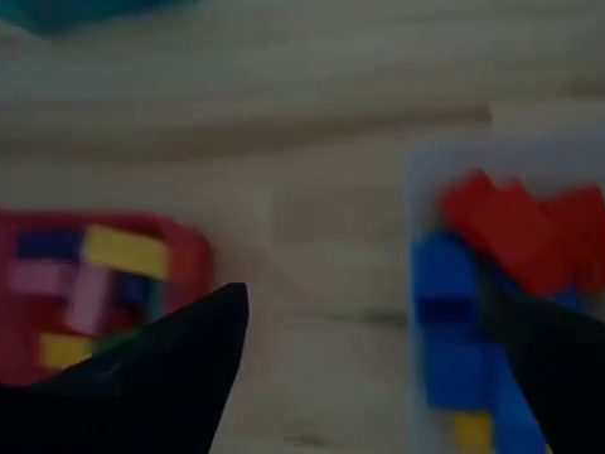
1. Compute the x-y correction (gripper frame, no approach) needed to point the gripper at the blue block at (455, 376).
right: 5.6 centimetres, down: 10.5 centimetres
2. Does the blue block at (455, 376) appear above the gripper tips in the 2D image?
no
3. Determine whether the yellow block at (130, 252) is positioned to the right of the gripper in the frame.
no
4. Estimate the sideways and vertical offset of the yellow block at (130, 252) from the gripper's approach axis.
left: 15.0 centimetres, down: 5.5 centimetres
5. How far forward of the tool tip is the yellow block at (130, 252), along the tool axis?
roughly 15.5 centimetres
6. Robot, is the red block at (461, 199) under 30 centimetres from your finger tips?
yes
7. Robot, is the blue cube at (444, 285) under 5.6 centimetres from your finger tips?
no
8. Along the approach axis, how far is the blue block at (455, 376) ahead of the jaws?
roughly 9.3 centimetres
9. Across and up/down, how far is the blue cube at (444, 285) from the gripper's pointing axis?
right: 4.6 centimetres, down: 4.9 centimetres
